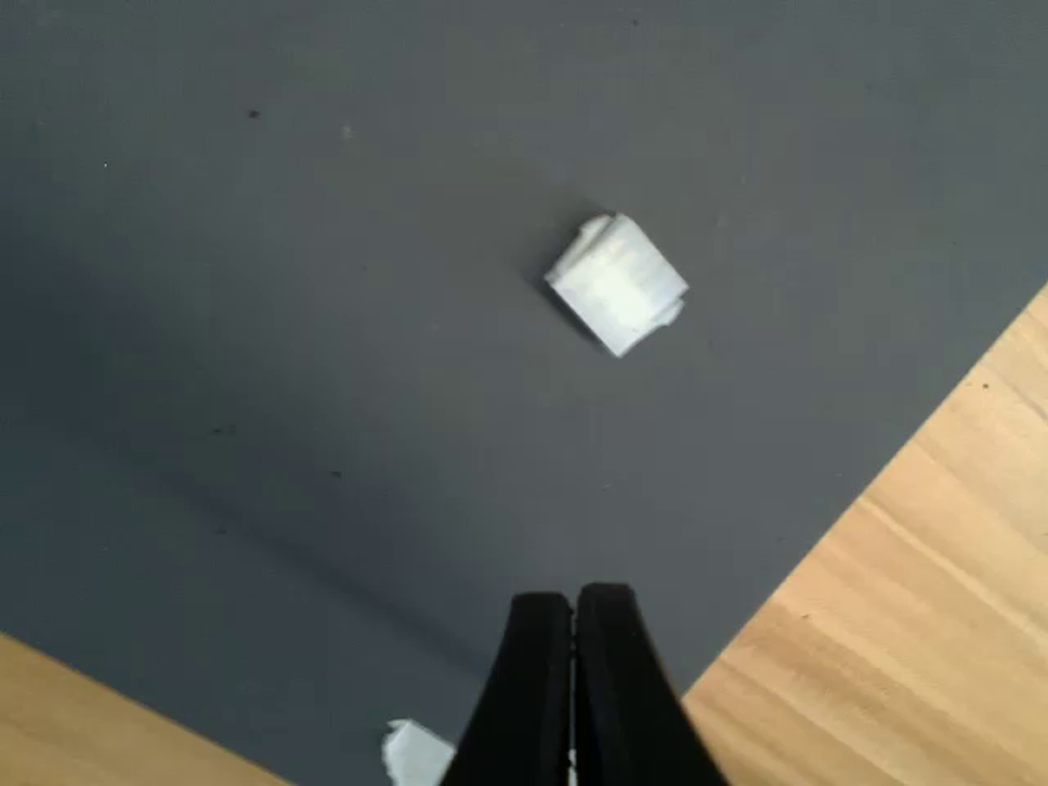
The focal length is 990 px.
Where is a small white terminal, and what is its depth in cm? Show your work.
Position in the image: (618, 287)
Edges: (575, 236), (659, 328)
Span in the image = √((659 - 575)² + (328 - 236)²) = 125 px
Real span ≈ 3.0 cm
Depth = focal length × real span / span in the image = 990 × 3.0 / 125 = 23.8 cm
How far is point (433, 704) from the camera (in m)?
0.273
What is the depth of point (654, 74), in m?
0.232
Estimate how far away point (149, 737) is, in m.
0.260
